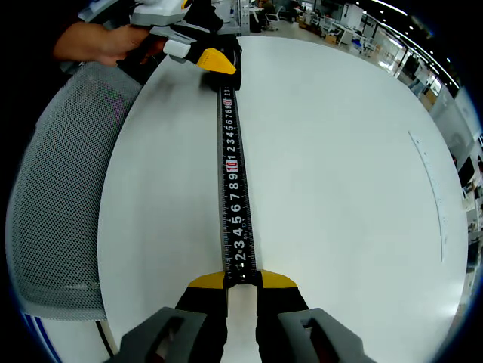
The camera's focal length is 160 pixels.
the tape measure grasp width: 2.2 cm.
